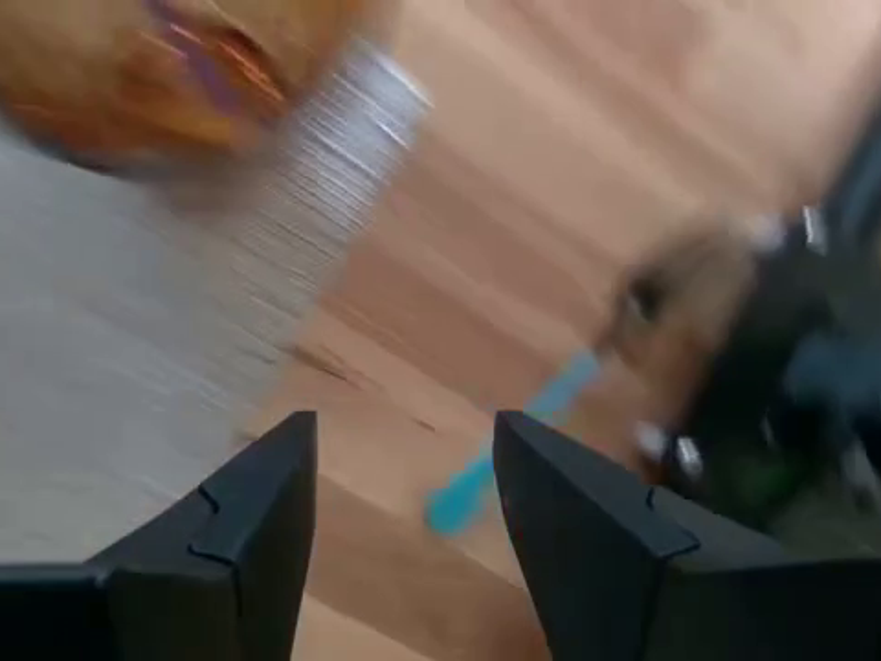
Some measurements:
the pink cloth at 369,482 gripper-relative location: no pink cloth in this image
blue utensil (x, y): 457,504
